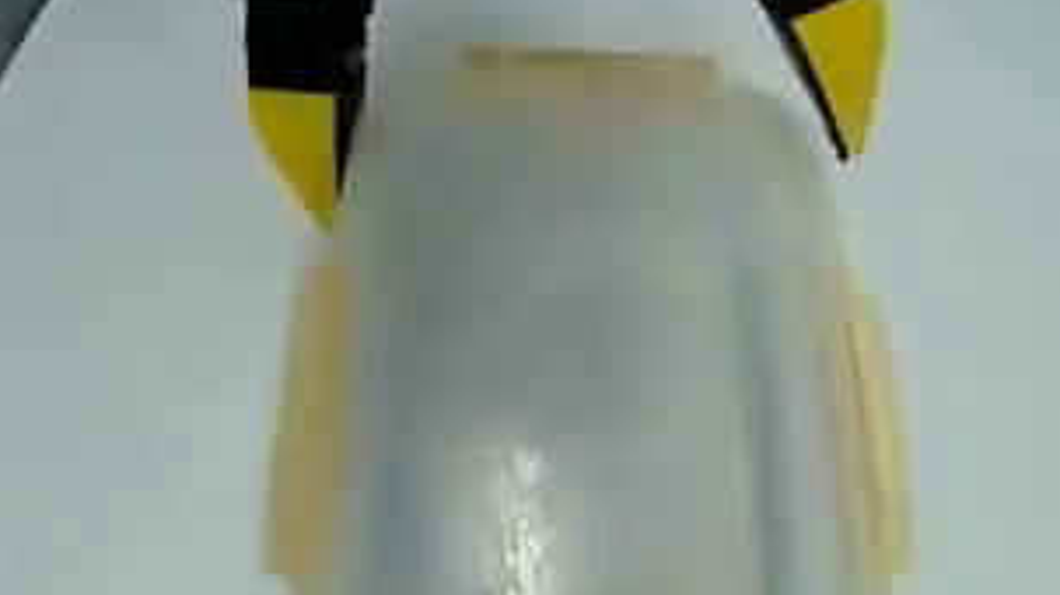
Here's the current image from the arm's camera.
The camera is 199 mm above the table.
